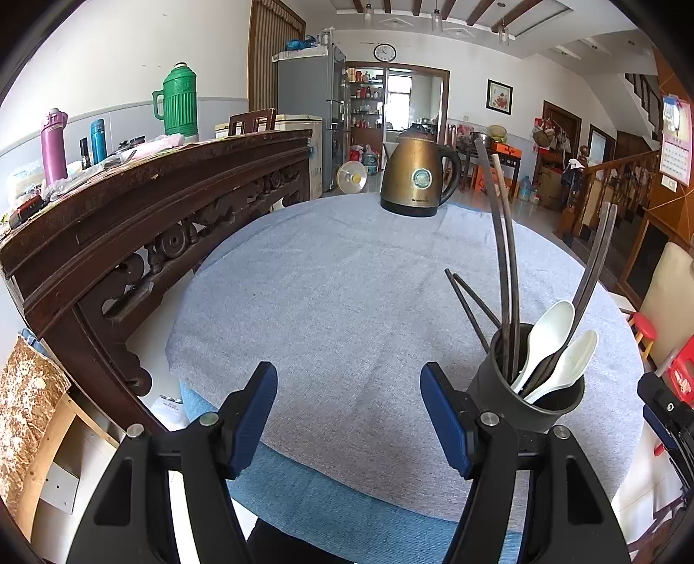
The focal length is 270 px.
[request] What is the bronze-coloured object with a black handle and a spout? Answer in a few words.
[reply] An electric kettle
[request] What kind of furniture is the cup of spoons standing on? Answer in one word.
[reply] Table
[request] What's the depth to the point at column 324, row 289 (centimetres)? Round it. Tell me briefly.
[reply] 37 cm from the camera.
[request] The carved wooden sideboard at column 143, row 208 vs the dark cylindrical utensil holder at column 527, row 391: is the first one nearer the camera? True or false?
[reply] false
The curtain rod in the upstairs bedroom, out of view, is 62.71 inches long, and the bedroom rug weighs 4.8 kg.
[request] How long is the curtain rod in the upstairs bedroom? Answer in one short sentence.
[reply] The curtain rod is 62.71 inches long.
[request] Tell me the distance between the camera and the grey cloth at column 338, row 295. I need it in centimetres. Round it. Tell me briefly.
[reply] 36 cm, roughly.
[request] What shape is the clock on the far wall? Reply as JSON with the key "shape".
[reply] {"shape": "round"}
[request] Estimate depth: the bronze kettle at column 417, row 174. I need it in centimetres. Round it. Tell me briefly.
[reply] Maybe 57 cm.
